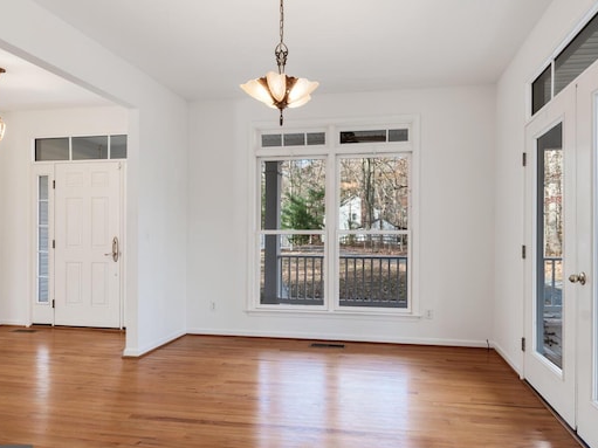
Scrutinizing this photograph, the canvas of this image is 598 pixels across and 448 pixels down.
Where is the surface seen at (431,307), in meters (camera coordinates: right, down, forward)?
(1.51, 0.95, 4.44)

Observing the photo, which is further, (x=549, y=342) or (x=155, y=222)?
(x=155, y=222)

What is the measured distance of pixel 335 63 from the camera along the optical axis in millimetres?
3887

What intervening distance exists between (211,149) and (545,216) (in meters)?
3.79

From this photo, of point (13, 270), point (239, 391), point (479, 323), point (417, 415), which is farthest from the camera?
point (13, 270)

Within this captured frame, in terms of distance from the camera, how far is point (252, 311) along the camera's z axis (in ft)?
16.1

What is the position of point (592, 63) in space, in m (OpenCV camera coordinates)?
(1.71, -0.93, 2.19)

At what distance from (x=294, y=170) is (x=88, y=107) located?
291 centimetres

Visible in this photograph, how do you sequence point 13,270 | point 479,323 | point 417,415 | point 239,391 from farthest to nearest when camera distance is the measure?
point 13,270 > point 479,323 > point 239,391 > point 417,415

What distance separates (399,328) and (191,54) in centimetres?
361

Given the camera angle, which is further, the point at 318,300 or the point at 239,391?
the point at 318,300

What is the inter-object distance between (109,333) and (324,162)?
3.46 meters

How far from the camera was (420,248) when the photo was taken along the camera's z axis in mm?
4468

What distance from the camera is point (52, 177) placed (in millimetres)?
5614

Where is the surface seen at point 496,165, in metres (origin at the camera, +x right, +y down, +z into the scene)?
(2.18, -0.64, 4.23)

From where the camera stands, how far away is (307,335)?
15.7 ft

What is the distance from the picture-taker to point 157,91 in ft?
14.9

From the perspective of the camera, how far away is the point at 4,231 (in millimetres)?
5730

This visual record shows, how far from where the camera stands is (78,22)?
129 inches

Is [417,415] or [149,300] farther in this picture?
[149,300]

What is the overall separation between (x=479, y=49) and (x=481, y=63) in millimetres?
331

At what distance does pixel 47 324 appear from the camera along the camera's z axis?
561cm

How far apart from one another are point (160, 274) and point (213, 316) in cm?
88
